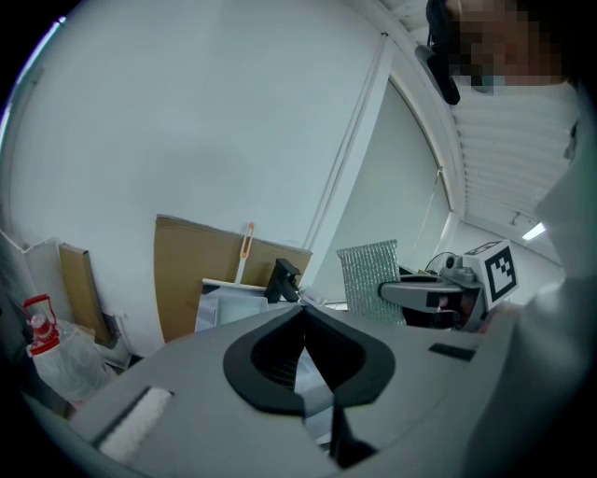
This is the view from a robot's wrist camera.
Question: How far is the spot at (392, 142) away from the spot at (231, 151)? (Unit: centimetres) Just the number.
Answer: 109.7

Question: what is distance of the spot at (231, 151) to the camera
(Unit: centimetres) Just the number.
Answer: 39.9

Question: Guess how far the spot at (310, 211) is from the lens. (Unit: centimetres) Just the number.
Answer: 60.1

Question: At what distance from the camera does the spot at (392, 142) appear? (Unit: centimetres) Just the number.
Answer: 82.3

Question: What distance separates the spot at (225, 124) from the camera? (Unit: centimetres) Just the number.
Answer: 35.8

Question: Need depth of the spot at (290, 234) from the camera. (Unit: centimetres) Just the number.
Answer: 59.5

Question: What distance is the spot at (383, 182) from the camera at? (Unit: centimetres) Just the number.
Answer: 90.1

Question: depth of the spot at (354, 139)
(Unit: centimetres) Just the number.
Answer: 55.6

